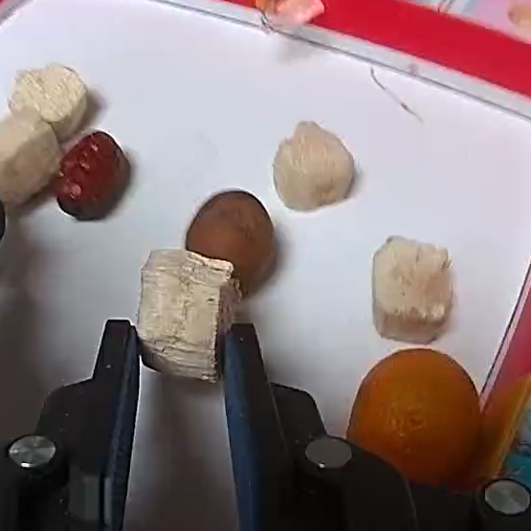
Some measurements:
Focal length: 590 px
### A curtain drawn sideways across the camera's view hides the brown round fruit at pixel (232, 227) sooner than the red date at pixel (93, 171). Was it drawn from the left or right?
right

### Of the red date and the orange fruit at pixel (417, 400), is the orange fruit at pixel (417, 400) the one that isn't nearer the camera?
no

### If the robot kept only the right half of the image, would the orange fruit at pixel (417, 400) still be visible?
yes

### Which direction, as seen by the camera, would carry the brown round fruit at pixel (232, 227) toward the red date rather than away from it: right or left?
left

